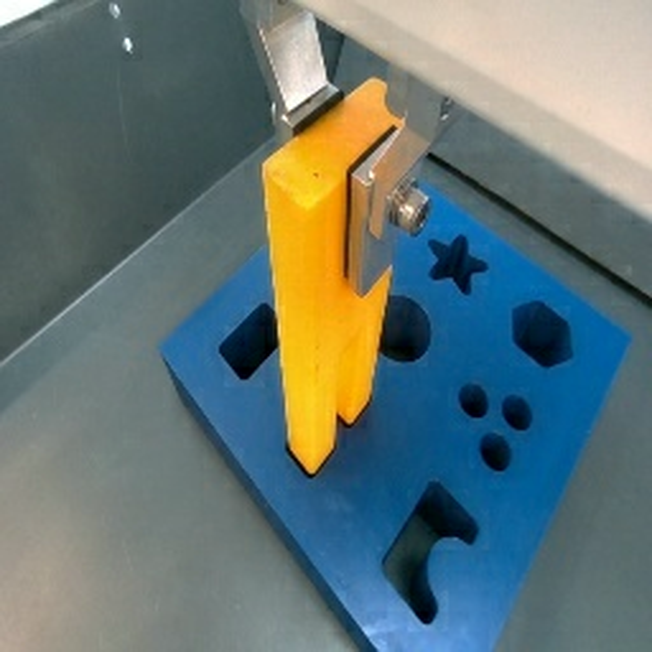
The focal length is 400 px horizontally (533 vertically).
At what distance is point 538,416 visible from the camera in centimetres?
24.3

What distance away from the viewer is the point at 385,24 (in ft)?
0.255

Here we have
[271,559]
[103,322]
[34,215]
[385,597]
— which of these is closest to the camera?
[385,597]

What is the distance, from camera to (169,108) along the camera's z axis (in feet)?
1.169

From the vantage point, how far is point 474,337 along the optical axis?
268mm

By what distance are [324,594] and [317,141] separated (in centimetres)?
19.0

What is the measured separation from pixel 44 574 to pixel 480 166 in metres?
0.440

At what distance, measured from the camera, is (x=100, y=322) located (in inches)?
13.18

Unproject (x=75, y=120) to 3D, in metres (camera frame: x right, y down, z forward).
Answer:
(-0.190, -0.120, 0.306)

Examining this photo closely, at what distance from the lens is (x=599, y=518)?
0.263 metres

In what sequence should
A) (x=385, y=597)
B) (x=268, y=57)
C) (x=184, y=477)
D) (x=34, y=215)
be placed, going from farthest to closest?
(x=34, y=215)
(x=184, y=477)
(x=385, y=597)
(x=268, y=57)

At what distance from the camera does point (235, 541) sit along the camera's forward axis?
0.257 meters

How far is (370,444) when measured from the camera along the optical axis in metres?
0.235

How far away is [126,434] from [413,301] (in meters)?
0.221

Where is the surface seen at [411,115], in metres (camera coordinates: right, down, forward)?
(0.024, -0.041, 0.103)

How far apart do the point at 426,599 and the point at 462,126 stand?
13.38 inches

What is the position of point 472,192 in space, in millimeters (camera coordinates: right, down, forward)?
(158, -103, 407)

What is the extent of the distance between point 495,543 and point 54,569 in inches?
10.45

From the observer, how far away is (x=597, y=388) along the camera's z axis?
0.826ft

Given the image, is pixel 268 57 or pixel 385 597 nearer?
pixel 268 57

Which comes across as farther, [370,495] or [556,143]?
[370,495]

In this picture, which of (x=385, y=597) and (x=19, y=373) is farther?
(x=19, y=373)

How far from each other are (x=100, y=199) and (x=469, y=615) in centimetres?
35.2
